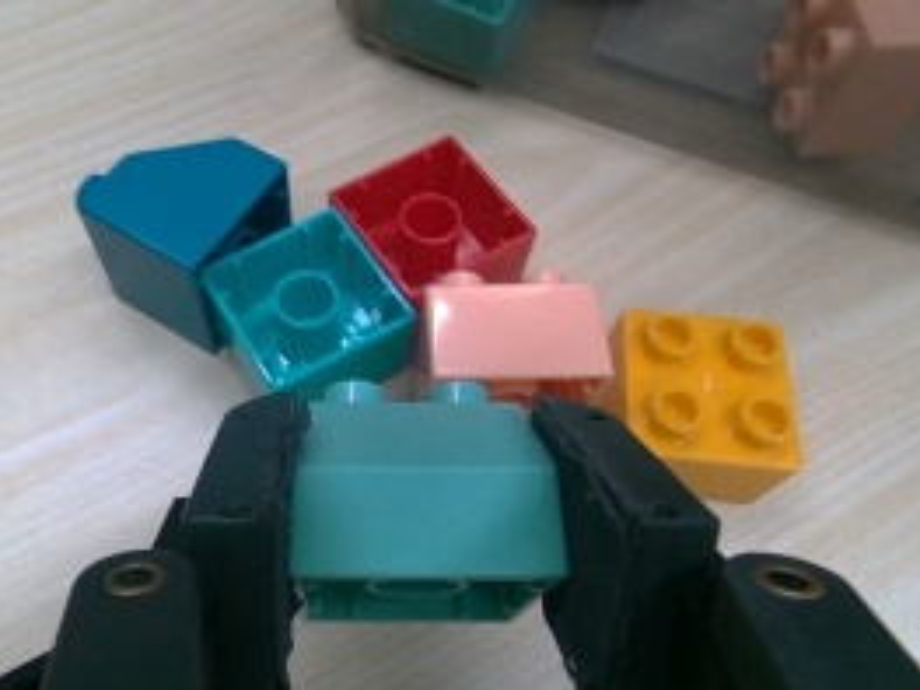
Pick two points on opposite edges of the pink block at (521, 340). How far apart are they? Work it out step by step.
Actual size ≈ 3.2 cm
Edges: (426, 336), (607, 344)
Size in the image = √((607 − 426)² + (344 − 336)²) = 181 px
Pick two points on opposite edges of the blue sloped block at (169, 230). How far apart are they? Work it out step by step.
Actual size ≈ 4.1 cm
Edges: (129, 304), (219, 142)
Size in the image = √((219 − 129)² + (304 − 142)²) = 185 px
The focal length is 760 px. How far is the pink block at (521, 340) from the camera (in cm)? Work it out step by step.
Distance from the camera = focal length × actual size ÷ size in the image = 760 × 3.2 ÷ 181 = 13.4 cm
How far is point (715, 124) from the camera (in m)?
0.19
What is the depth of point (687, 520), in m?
0.07
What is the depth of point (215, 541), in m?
0.07
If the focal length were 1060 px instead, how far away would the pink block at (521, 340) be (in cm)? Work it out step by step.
Distance from the camera = focal length × actual size ÷ size in the image = 1060 × 3.2 ÷ 181 = 18.7 cm
